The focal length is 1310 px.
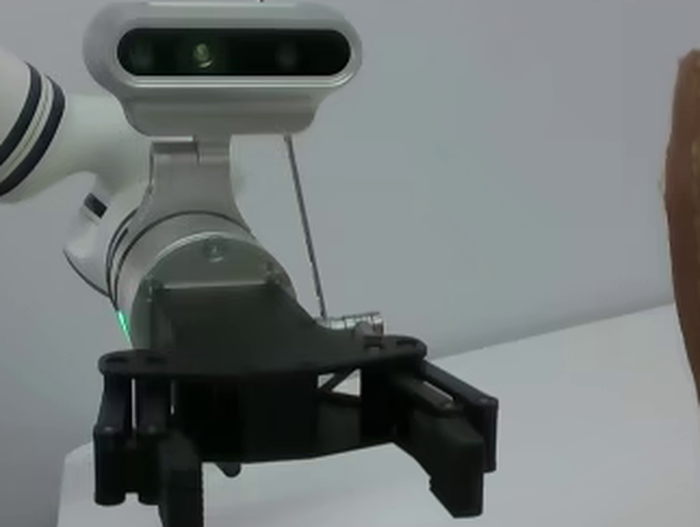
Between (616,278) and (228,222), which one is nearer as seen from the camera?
(228,222)

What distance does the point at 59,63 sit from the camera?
2.723 feet

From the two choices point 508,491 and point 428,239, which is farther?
point 428,239

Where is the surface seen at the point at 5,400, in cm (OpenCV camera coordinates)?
(-22.6, 9.0, 85.5)

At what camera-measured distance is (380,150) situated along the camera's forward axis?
0.879 metres

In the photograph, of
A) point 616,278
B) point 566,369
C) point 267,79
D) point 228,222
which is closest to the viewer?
point 267,79

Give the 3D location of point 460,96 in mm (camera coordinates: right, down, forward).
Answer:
(74, -112, 883)

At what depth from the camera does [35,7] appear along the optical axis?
2.695ft

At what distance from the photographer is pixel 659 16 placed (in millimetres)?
899

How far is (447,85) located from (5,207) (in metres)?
0.302

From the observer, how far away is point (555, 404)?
75.3 centimetres

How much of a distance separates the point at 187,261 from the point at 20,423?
43.8 centimetres

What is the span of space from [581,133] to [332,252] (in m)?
0.189

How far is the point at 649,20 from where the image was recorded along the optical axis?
2.947 ft

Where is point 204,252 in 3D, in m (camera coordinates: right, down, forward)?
(-0.052, -0.004, 0.468)

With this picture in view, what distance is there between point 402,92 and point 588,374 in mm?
225

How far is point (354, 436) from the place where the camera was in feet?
1.259

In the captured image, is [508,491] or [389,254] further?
[389,254]

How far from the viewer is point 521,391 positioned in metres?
0.787

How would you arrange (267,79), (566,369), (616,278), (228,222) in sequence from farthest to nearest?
(616,278) → (566,369) → (228,222) → (267,79)

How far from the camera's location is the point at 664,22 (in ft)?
2.954

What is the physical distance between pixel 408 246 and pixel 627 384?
192 millimetres

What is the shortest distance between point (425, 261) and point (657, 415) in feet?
0.767
